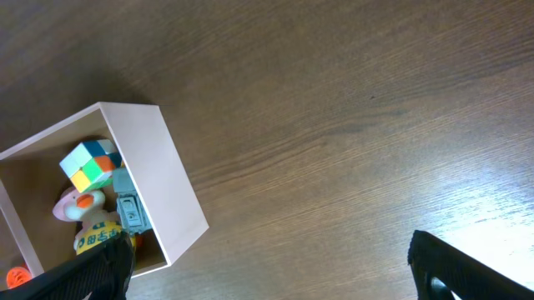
The depth of the box at (171, 180) is 33.5 cm.
Taken left-right from the claw, the box at (171, 180) is located 11.7 cm left.
